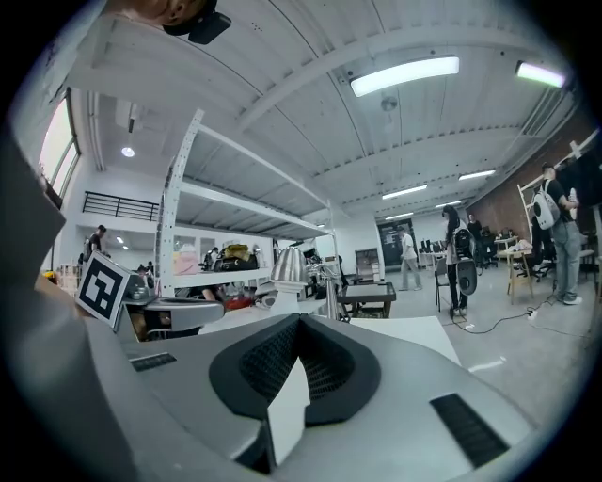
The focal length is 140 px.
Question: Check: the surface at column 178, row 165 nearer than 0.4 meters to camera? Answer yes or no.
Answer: no

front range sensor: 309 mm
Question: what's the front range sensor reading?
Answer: The front range sensor reads 309 mm.

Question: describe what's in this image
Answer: A fisheye view over a grey gripper shows a busy indoor workspace with a white shelf rack, a black-and-white square marker on the left, tables, and several people standing around under bright ceiling lights.

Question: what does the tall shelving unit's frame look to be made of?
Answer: It looks like white-painted metal.

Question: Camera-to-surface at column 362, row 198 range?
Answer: approximately 4.27 meters

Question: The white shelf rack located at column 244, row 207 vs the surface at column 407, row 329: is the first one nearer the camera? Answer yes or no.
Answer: no

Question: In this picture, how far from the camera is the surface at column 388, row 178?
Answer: approximately 3.12 meters

